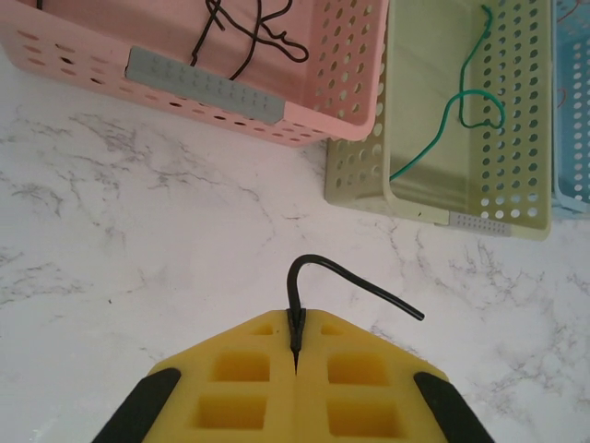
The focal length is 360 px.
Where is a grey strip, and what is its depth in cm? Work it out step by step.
Position in the image: (157, 71)
Edges: (128, 61), (283, 115)
Size in the image = √((283 - 128)² + (115 - 61)²) = 164 px
Real size ≈ 7.9 cm
Distance = focal length · real size / size in the image = 360 · 7.9 / 164 = 17.3 cm
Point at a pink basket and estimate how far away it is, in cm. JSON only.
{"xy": [76, 41], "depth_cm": 14.9}
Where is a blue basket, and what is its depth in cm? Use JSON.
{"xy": [566, 74], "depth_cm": 51.9}
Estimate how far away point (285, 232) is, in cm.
28.7
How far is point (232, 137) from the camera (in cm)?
26.9
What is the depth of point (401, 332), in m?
0.34
